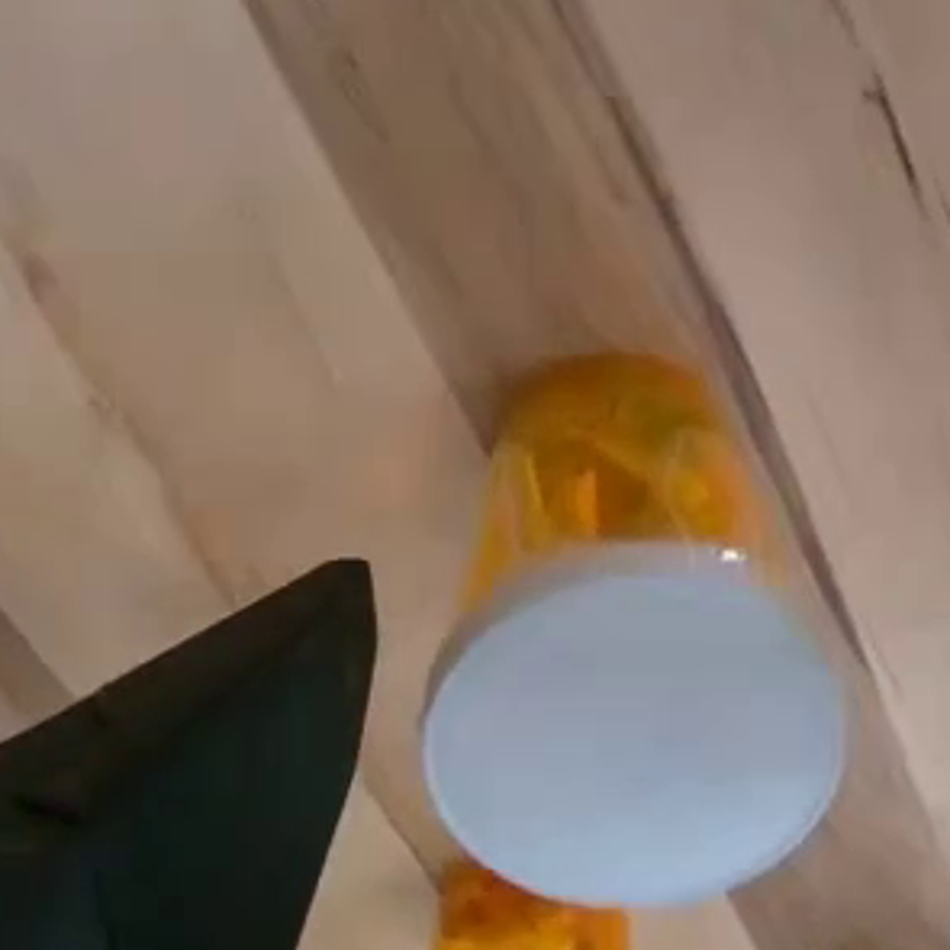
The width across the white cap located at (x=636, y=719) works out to 4 cm.
